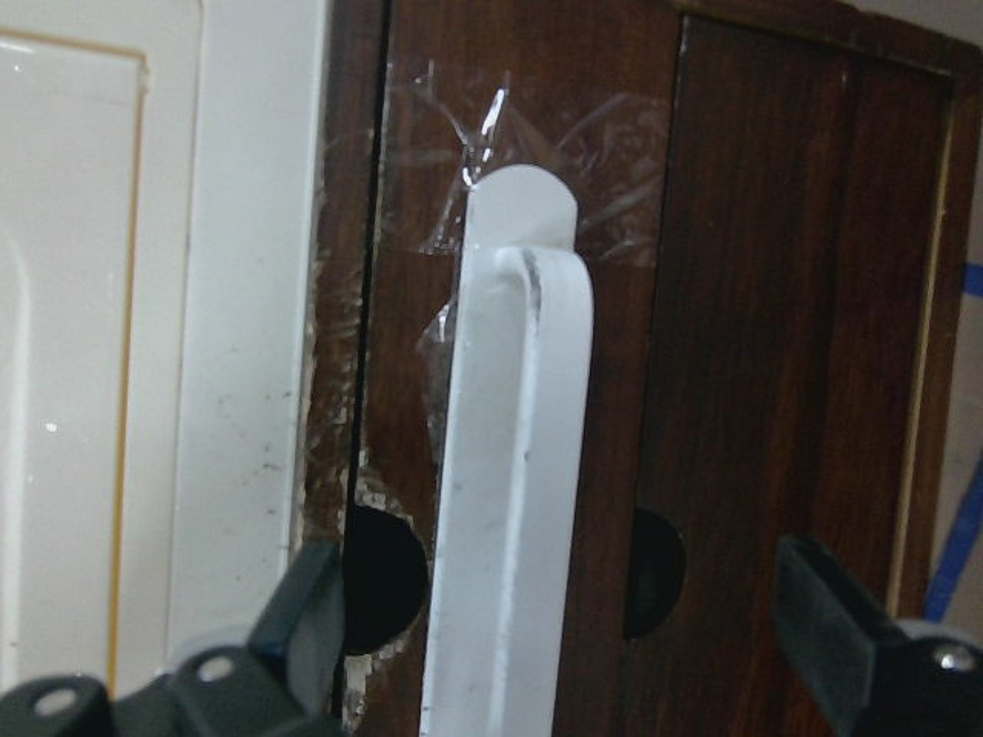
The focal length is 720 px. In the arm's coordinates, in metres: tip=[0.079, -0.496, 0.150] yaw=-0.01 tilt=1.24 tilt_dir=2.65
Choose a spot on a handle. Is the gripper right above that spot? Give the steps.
Handle: at (483, 571)
Where the gripper would land: (555, 540)
Gap right in the picture ≈ -0.036 m
Gap up in the picture ≈ -0.007 m
Picture right, in the arm's axes = (cos(yaw), sin(yaw)) = (cos(-0.01), sin(-0.01)) = (1.000, -0.010)
Picture up, in the arm's axes = (-sin(yaw), cos(yaw)) = (0.010, 1.000)
Move = gap right × picture right + gap up × picture up = -0.036 × (1.000, -0.010) + (-0.007) × (0.010, 1.000) = (-0.036, -0.007) m
Goal = tip + move = (0.079, -0.496) + (-0.036, -0.007) = (0.043, -0.503) m
Length of the move = √((-0.036)² + (-0.007)²) = 0.037 m
Lined up (within 0.02 m)? 0.037 ≥ 0.02, so no
